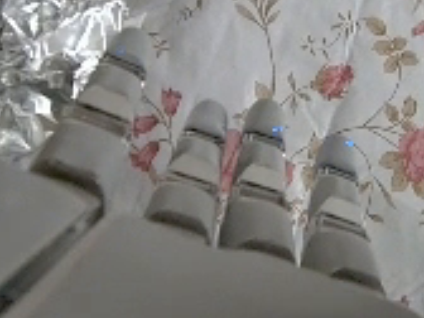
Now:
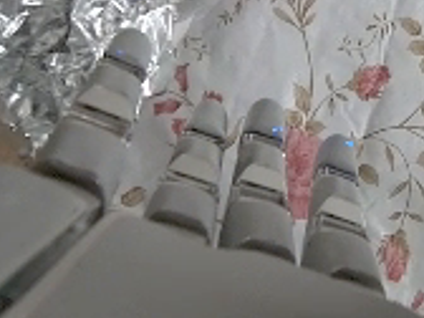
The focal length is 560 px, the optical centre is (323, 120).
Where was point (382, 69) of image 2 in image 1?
[346, 69]
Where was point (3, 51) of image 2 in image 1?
out of view
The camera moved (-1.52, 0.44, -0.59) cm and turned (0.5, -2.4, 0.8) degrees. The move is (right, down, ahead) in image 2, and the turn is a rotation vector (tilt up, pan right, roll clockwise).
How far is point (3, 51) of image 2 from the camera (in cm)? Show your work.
Match in image 1: out of view, so can't triangulate
Depth by eye ≈ 24.1 cm
